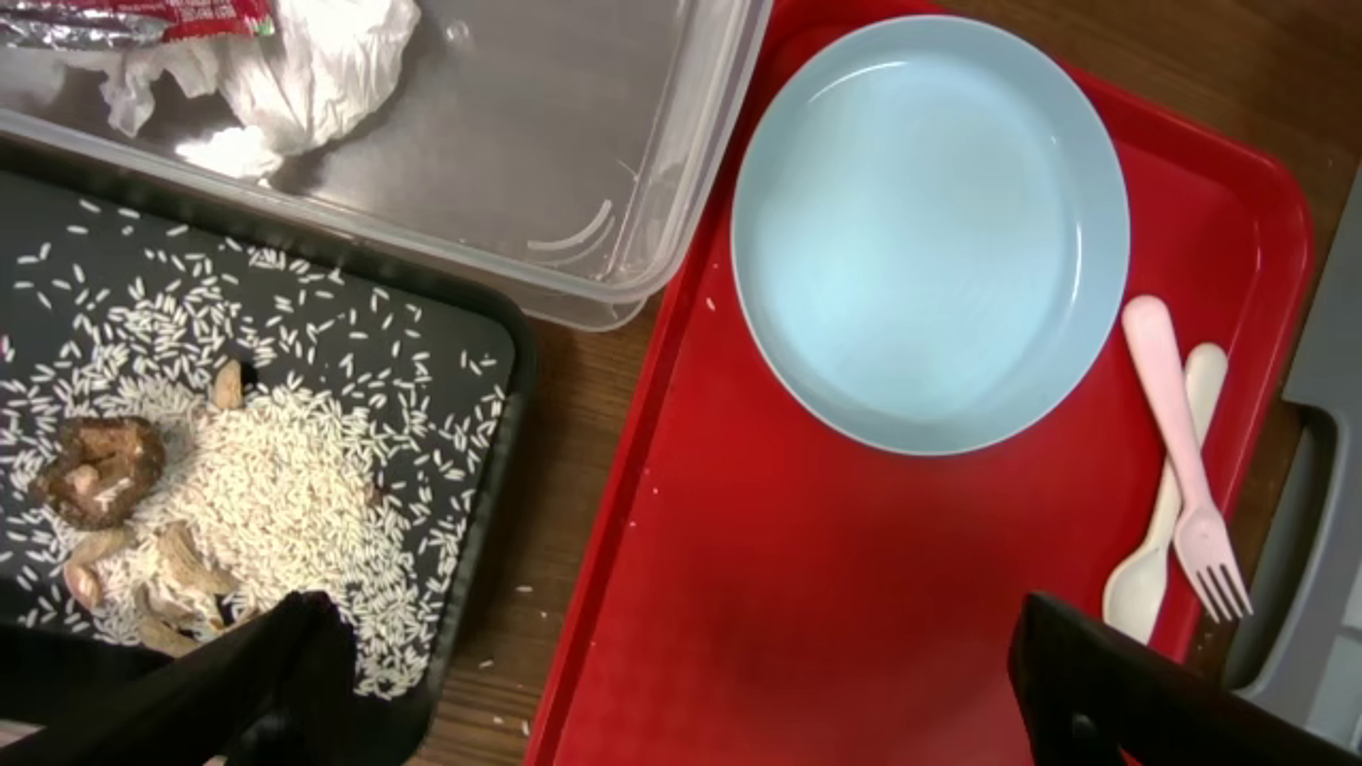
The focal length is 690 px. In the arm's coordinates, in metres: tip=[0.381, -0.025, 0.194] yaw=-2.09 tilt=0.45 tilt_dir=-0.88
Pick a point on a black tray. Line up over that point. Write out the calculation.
Black tray: pixel (58, 669)
Spot straight below the gripper: (602, 443)
Error right in the picture ≈ -0.203 m
Error up in the picture ≈ -0.080 m
Picture right, in the arm's axes = (cos(yaw), sin(yaw)) = (cos(-2.09), sin(-2.09)) = (-0.496, -0.868)
Picture up, in the arm's axes = (-sin(yaw), cos(yaw)) = (0.868, -0.496)
Move = error right × picture right + error up × picture up = -0.203 × (-0.496, -0.868) + (-0.080) × (0.868, -0.496) = (0.031, 0.216) m
New position = tip + move = (0.381, -0.025) + (0.031, 0.216) = (0.412, 0.191) m
Length of the move = √(0.031² + 0.216²) = 0.218 m
Already lined up (within 0.02 m)? 0.218 ≥ 0.02, so no
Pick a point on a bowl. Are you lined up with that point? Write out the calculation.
Bowl: pixel (933, 211)
Spot straight below the gripper: (602, 443)
Error right in the picture ≈ 0.148 m
Error up in the picture ≈ 0.104 m
Picture right, in the arm's axes = (cos(yaw), sin(yaw)) = (cos(-2.09), sin(-2.09)) = (-0.496, -0.868)
Picture up, in the arm's axes = (-sin(yaw), cos(yaw)) = (0.868, -0.496)
Move = error right × picture right + error up × picture up = 0.148 × (-0.496, -0.868) + 0.104 × (0.868, -0.496) = (0.017, -0.180) m
New position = tip + move = (0.381, -0.025) + (0.017, -0.180) = (0.398, -0.205) m
Length of the move = √(0.017² + (-0.180)²) = 0.181 m
Lined up (within 0.02 m)? 0.181 ≥ 0.02, so no
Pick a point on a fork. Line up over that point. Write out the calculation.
Fork: pixel (1203, 550)
Spot straight below the gripper: (602, 443)
Error right in the picture ≈ 0.289 m
Error up in the picture ≈ -0.054 m
Picture right, in the arm's axes = (cos(yaw), sin(yaw)) = (cos(-2.09), sin(-2.09)) = (-0.496, -0.868)
Picture up, in the arm's axes = (-sin(yaw), cos(yaw)) = (0.868, -0.496)
Move = error right × picture right + error up × picture up = 0.289 × (-0.496, -0.868) + (-0.054) × (0.868, -0.496) = (-0.190, -0.224) m
New position = tip + move = (0.381, -0.025) + (-0.190, -0.224) = (0.191, -0.249) m
Length of the move = √((-0.190)² + (-0.224)²) = 0.294 m
Already lined up (within 0.02 m)? 0.294 ≥ 0.02, so no
